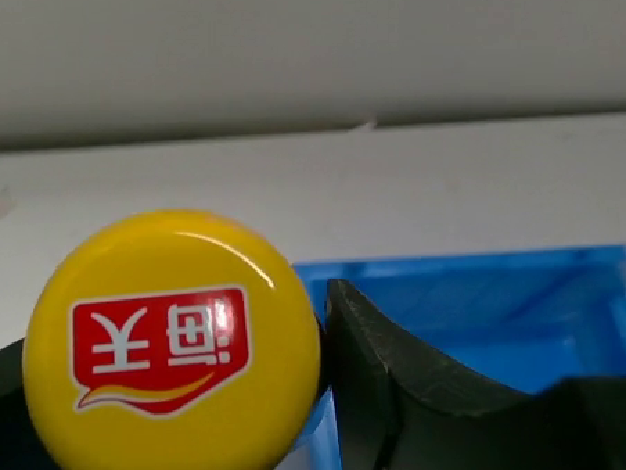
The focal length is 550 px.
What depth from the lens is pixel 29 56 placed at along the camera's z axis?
1.239ft

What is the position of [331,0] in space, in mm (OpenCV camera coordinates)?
(13, -164, 382)

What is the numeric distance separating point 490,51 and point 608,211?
0.17 metres

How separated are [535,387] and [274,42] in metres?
0.32

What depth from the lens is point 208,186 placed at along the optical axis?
1.483 feet

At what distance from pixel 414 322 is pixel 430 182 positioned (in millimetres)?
141

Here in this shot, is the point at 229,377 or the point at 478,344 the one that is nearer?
the point at 229,377

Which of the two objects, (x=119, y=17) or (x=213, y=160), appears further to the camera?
(x=213, y=160)

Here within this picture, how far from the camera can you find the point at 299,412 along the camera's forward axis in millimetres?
80

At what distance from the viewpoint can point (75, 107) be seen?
1.413 ft

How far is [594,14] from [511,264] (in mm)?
238

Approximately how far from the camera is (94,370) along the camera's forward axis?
7.4 cm

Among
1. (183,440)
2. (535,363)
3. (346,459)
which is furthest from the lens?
(535,363)

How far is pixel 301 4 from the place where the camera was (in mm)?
381

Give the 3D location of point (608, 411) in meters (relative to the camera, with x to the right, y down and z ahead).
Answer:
(0.018, 0.011, 0.036)

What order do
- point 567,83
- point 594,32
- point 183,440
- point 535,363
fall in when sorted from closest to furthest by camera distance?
point 183,440 < point 535,363 < point 594,32 < point 567,83

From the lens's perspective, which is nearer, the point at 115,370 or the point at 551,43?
the point at 115,370

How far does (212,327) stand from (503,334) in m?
0.38

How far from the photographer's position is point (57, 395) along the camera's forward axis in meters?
0.07

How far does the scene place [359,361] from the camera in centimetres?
9.8

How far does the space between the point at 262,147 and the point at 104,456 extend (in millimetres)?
421

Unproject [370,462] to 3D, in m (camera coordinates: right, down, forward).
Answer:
(0.009, 0.037, 0.091)

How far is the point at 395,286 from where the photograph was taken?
33.0cm
